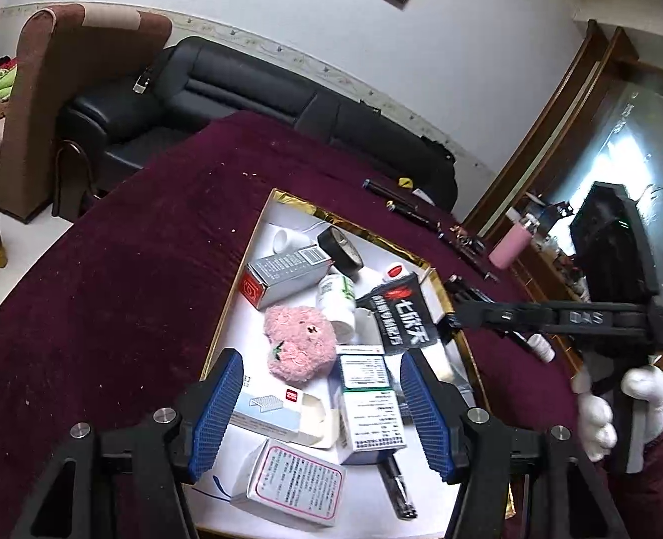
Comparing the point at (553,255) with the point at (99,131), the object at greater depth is the point at (553,255).
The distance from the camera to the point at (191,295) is 8 inches.
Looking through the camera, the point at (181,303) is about 7 inches away.
